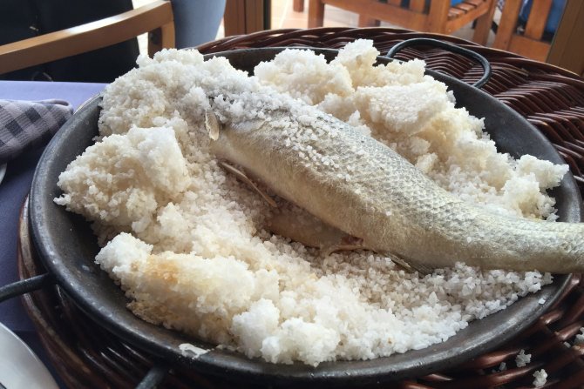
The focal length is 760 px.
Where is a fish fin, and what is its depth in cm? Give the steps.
Pixel: (247, 182)
Edges: (219, 161), (277, 205)
Size in the image = sqrt((277 - 219)**2 + (205 - 161)**2) = 73 px
Real size ~ 4.7 cm
Distance from the camera = focal length * real size / size in the image = 760 * 4.7 / 73 = 48.9 cm
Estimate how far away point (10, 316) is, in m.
0.44
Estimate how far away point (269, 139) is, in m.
0.47
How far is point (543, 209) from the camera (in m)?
0.47
